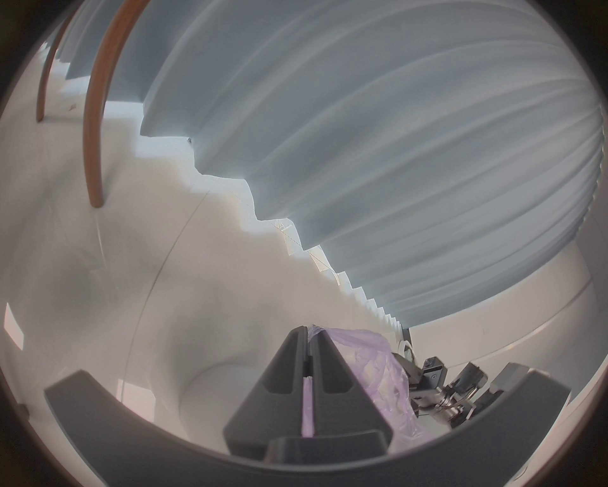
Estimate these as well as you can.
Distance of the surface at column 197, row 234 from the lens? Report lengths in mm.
~318 mm

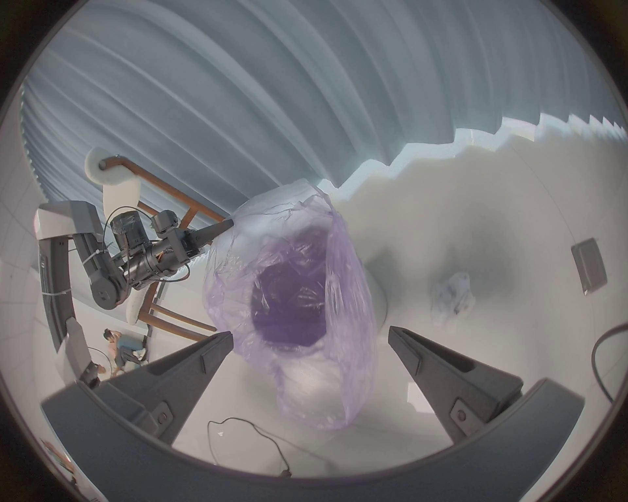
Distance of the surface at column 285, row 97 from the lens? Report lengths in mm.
~398 mm

